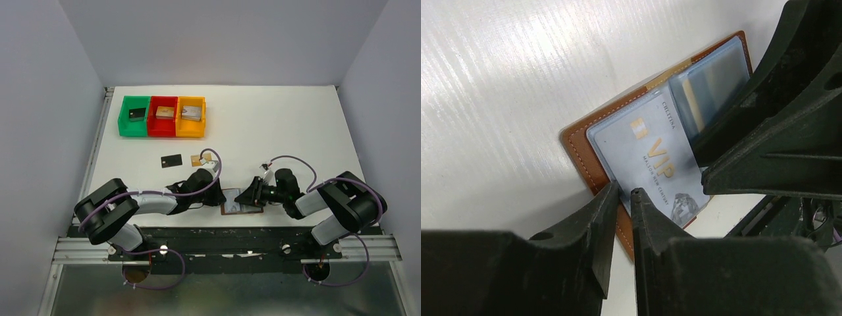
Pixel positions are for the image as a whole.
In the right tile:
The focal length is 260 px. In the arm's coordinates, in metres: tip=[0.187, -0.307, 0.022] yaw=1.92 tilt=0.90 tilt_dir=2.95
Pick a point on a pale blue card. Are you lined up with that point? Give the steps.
Pale blue card: at (651, 158)
Going straight down, the gripper lands at: (620, 192)
Gap right in the picture ≈ 0.021 m
Gap up in the picture ≈ 0.019 m
Picture right, in the arm's axes = (cos(yaw), sin(yaw)) = (cos(1.92), sin(1.92)) = (-0.342, 0.940)
Picture up, in the arm's axes = (-sin(yaw), cos(yaw)) = (-0.940, -0.342)
Move = gap right × picture right + gap up × picture up = 0.021 × (-0.342, 0.940) + 0.019 × (-0.940, -0.342) = (-0.025, 0.013) m
New position = tip + move = (0.187, -0.307) + (-0.025, 0.013) = (0.162, -0.294) m
Distance to move = √((-0.025)² + 0.013²) = 0.028 m
Lined up (within 0.02 m)? 0.028 ≥ 0.02, so no
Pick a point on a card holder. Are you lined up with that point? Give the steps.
Card holder: at (582, 141)
Going straight down, the gripper lands at: (620, 192)
Gap right in the picture ≈ -0.021 m
Gap up in the picture ≈ 0.030 m
Picture right, in the arm's axes = (cos(yaw), sin(yaw)) = (cos(1.92), sin(1.92)) = (-0.342, 0.940)
Picture up, in the arm's axes = (-sin(yaw), cos(yaw)) = (-0.940, -0.342)
Move = gap right × picture right + gap up × picture up = -0.021 × (-0.342, 0.940) + 0.030 × (-0.940, -0.342) = (-0.021, -0.030) m
New position = tip + move = (0.187, -0.307) + (-0.021, -0.030) = (0.166, -0.337) m
Distance to move = √((-0.021)² + (-0.030)²) = 0.037 m
Lined up (within 0.02 m)? 0.037 ≥ 0.02, so no
